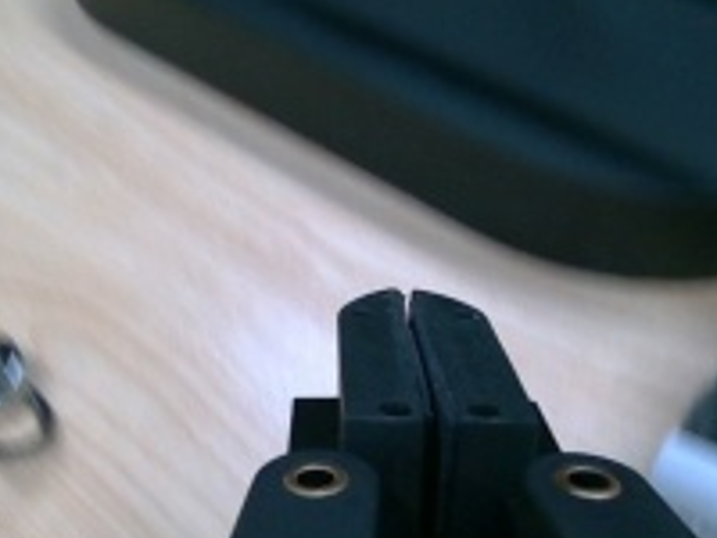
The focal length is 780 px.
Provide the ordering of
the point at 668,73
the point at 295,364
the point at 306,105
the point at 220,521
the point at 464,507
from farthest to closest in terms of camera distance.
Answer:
1. the point at 668,73
2. the point at 306,105
3. the point at 295,364
4. the point at 220,521
5. the point at 464,507

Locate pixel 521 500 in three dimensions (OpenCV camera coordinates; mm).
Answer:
(16, 22, 73)

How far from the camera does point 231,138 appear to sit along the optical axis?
0.23m

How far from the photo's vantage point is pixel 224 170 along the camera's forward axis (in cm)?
22.3

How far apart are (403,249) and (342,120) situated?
4.0cm

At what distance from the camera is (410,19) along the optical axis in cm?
27.2

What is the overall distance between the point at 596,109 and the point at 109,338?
6.13 inches

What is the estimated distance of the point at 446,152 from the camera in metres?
0.19

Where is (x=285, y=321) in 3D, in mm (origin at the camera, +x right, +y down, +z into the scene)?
(-18, 13, 187)

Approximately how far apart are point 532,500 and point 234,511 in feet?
0.32

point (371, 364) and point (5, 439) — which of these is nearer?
point (371, 364)

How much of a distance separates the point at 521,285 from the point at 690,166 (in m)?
0.07

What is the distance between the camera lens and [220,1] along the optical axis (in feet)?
0.92

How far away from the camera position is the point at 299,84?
216 millimetres

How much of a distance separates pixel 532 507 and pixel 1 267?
0.554 ft

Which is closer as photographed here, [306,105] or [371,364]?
[371,364]

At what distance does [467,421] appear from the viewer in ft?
0.25

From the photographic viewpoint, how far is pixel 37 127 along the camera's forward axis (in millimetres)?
237

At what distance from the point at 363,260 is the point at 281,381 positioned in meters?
0.04

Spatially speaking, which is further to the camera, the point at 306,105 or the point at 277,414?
the point at 306,105

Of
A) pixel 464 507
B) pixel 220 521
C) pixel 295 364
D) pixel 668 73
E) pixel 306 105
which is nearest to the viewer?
pixel 464 507

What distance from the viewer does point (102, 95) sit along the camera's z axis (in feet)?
0.81

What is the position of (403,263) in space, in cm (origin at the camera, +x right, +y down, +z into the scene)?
(1.1, -0.1, 19.9)
